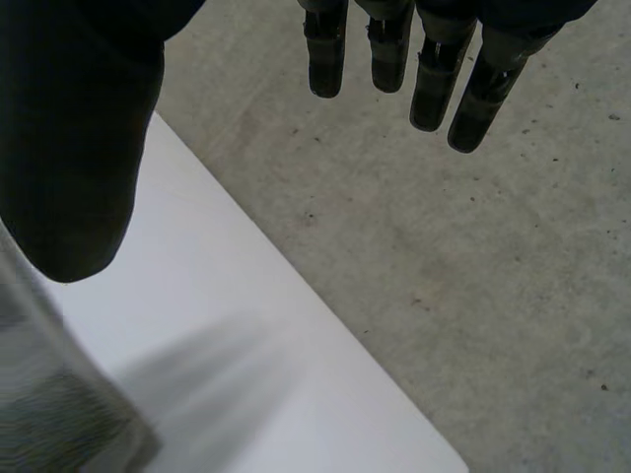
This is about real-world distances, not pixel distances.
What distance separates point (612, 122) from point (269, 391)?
1.704 ft

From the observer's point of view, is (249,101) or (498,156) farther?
(249,101)

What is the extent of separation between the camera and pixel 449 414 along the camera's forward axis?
1.828ft

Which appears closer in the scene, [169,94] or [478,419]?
[478,419]

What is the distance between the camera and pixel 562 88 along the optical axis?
0.486m

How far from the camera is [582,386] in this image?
19.65 inches

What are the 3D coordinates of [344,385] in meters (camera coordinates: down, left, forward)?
(0.198, -0.042, 0.502)

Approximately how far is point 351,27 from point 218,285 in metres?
0.416

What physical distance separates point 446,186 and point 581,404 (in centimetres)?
33.4

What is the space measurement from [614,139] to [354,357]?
43.5cm

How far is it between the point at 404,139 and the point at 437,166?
0.196 feet

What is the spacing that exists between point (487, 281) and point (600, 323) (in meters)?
0.142

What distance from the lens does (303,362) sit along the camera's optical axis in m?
0.485

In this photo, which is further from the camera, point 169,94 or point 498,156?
point 169,94

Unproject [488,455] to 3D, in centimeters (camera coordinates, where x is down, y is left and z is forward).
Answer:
(31.4, -24.9, 54.2)

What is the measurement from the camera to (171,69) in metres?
0.675

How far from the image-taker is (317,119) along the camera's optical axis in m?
0.594

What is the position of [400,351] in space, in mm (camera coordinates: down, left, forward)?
(175, -131, 575)

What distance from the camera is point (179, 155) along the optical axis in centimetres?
61.7

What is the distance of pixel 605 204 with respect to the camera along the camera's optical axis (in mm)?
479

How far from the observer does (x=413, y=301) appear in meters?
0.564
